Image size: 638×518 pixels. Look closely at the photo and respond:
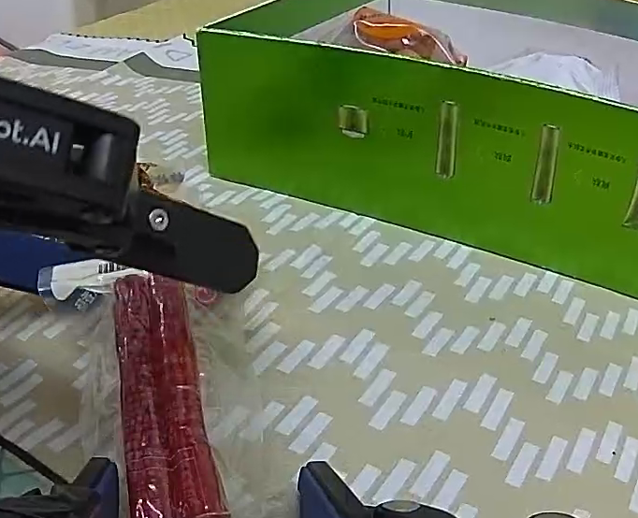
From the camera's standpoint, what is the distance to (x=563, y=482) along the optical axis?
17.1 centimetres

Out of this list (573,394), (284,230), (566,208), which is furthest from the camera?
(284,230)

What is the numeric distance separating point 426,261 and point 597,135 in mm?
79

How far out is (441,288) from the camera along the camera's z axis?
0.797ft

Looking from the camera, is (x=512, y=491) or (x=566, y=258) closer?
(x=512, y=491)

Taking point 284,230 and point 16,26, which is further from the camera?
point 16,26

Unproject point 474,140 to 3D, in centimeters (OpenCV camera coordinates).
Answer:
(5.6, -4.2, 24.1)

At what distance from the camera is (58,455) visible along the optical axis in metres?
0.175

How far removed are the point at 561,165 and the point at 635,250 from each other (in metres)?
0.040

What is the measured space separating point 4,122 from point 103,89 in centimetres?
33.6

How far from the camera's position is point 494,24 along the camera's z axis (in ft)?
1.360

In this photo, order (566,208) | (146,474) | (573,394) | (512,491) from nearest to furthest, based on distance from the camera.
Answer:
(146,474) → (512,491) → (573,394) → (566,208)

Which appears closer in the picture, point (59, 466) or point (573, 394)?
point (59, 466)

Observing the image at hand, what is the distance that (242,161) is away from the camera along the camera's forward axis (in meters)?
0.300

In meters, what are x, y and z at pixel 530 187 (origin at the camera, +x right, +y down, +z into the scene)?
(0.075, -0.026, 0.239)

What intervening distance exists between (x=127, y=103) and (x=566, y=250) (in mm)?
271

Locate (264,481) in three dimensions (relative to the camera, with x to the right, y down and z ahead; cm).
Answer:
(-1.3, 5.6, 17.1)

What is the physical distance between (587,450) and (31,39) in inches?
30.05

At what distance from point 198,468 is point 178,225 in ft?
0.172

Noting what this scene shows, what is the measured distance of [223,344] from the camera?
0.216 m

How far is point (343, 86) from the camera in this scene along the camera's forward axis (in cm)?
25.6

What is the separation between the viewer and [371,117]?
25.7 cm

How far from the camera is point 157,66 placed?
45.9 cm
